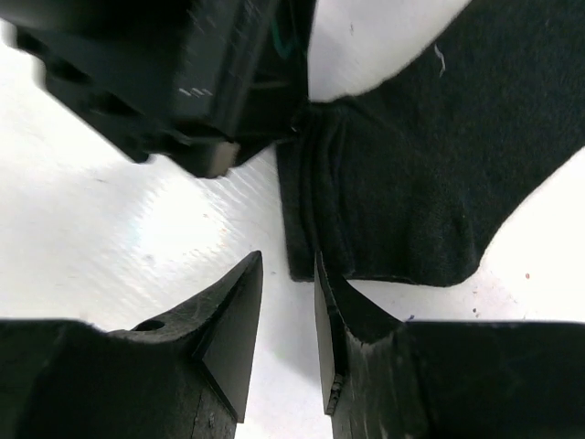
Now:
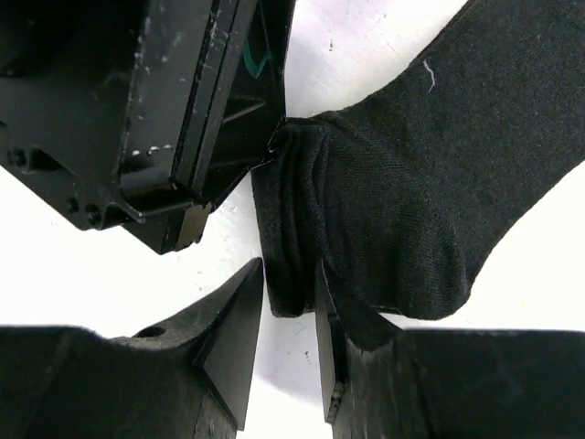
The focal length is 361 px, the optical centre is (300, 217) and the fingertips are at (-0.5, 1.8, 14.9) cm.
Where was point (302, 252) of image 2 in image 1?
[318, 222]
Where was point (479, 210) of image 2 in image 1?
[488, 186]
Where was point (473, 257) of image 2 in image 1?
[482, 231]
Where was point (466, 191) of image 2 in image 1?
[476, 168]
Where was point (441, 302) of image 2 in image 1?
[451, 270]
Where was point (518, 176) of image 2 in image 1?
[527, 154]
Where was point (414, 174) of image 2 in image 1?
[425, 152]
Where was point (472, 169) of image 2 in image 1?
[481, 148]
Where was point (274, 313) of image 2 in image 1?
[292, 277]
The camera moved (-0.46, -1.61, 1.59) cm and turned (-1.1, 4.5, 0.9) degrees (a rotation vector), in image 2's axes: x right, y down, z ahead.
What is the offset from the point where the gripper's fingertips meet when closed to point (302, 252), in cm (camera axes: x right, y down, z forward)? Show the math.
In image 1: (318, 222)
Lens distortion: small
With the camera's turn undone = (318, 222) rotated by (1.1, -4.5, -0.9) degrees = (290, 215)
Parallax in y = 215 - 252 = -37 px
Pixels from centre = 215 - 217 = -2 px
Depth = (focal length * move down - pixels from centre * move ahead) / parallax = (361 * (-1.61) - (-2) * 1.59) / (-37) = (-581.21 - (-3.18)) / (-37) = -578.03 / (-37) = 15.6 cm
Right of the camera = (x - centre x) * depth / focal length = (302 - 300) * 15.6 / 361 = 0.1 cm
Down from the camera = (y - centre y) * depth / focal length = (252 - 217) * 15.6 / 361 = 1.5 cm
Offset = (right, down, depth) - fingertips = (0.1, 1.5, 15.6) - (-0.5, 1.8, 14.9) = (0.6, -0.3, 0.7) cm
Between the fingers? maybe
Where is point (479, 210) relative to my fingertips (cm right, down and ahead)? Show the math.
In image 1: (488, 186)
Lens distortion: small
With the camera's turn undone = (488, 186) rotated by (1.1, -4.5, -0.9) degrees = (453, 178)
Parallax in y = 178 - 210 = -32 px
Pixels from centre = 178 - 217 = -39 px
Depth = (focal length * move down - pixels from centre * move ahead) / parallax = (361 * (-1.61) - (-39) * 1.59) / (-32) = (-581.21 - (-62.01)) / (-32) = -519.2 / (-32) = 16.2 cm
Right of the camera = (x - centre x) * depth / focal length = (479 - 300) * 16.2 / 361 = 8.0 cm
Down from the camera = (y - centre y) * depth / focal length = (210 - 217) * 16.2 / 361 = -0.3 cm
Offset = (right, down, depth) - fingertips = (8.0, -0.3, 16.2) - (-0.5, 1.8, 14.9) = (8.5, -2.1, 1.3) cm
Between the fingers? no
